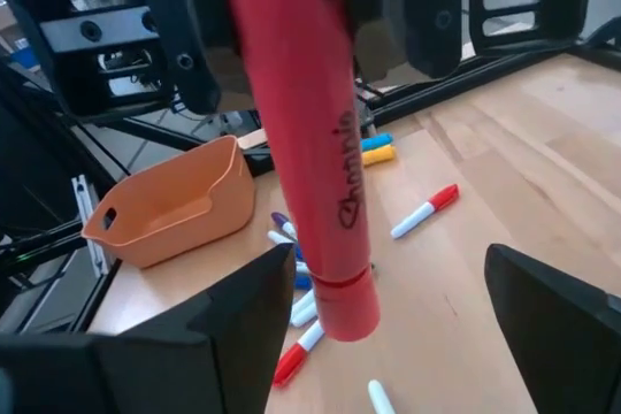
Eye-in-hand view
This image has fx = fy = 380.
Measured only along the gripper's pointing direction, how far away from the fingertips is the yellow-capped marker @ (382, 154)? Looks like 388 millimeters.
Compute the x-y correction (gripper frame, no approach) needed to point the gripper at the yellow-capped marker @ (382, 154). Move the gripper 27 millimeters right and 55 millimeters down.
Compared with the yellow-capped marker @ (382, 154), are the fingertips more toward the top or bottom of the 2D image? The fingertips are nearer the bottom of the 2D image than the yellow-capped marker @ (382, 154).
